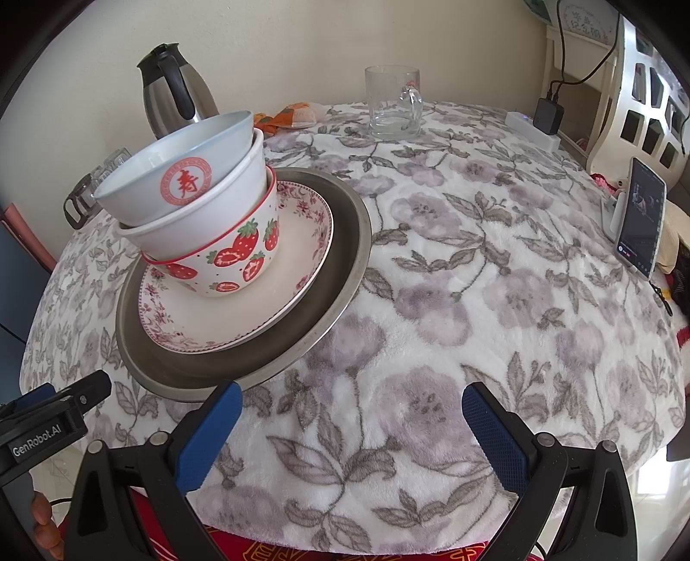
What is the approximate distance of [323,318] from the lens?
140mm

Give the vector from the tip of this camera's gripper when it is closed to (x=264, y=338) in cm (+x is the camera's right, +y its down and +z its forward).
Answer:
(-5.0, -1.7, 1.7)

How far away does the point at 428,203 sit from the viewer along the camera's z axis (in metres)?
0.263

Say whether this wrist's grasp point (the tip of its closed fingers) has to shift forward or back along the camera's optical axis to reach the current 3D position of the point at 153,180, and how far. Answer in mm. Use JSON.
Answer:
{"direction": "back", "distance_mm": 44}

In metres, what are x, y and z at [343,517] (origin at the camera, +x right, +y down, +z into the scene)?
(-0.005, 0.141, 0.134)

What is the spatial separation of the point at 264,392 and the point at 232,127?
0.175 m

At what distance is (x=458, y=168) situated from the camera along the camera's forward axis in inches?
11.44

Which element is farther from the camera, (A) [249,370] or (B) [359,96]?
(B) [359,96]

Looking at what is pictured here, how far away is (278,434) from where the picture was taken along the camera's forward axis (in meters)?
0.168

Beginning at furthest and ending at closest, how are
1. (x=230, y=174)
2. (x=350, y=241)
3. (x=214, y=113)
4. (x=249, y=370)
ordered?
(x=214, y=113)
(x=350, y=241)
(x=249, y=370)
(x=230, y=174)

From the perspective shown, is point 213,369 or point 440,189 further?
point 440,189

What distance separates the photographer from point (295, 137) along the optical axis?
36.5cm

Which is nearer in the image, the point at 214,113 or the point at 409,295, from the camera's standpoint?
the point at 409,295

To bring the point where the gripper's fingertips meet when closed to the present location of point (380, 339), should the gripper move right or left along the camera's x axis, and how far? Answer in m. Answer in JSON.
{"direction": "right", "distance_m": 0.022}

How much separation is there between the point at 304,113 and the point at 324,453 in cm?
48.8

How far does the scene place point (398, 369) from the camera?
0.182 meters

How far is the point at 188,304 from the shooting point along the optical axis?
19.1cm

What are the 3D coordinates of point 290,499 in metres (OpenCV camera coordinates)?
(-0.041, 0.133, 0.143)

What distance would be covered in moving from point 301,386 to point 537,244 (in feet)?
0.863

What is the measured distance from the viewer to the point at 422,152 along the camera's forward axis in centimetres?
31.5

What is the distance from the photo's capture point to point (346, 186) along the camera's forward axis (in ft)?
0.668

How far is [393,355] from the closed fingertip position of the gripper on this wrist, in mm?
66

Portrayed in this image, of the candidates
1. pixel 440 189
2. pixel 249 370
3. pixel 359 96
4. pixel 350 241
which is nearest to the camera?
pixel 249 370

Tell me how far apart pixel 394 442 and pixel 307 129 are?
0.465 metres

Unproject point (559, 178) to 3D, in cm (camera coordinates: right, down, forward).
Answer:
(32.2, -19.5, 27.8)

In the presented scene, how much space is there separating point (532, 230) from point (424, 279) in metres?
0.149

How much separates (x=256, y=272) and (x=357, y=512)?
0.595 feet
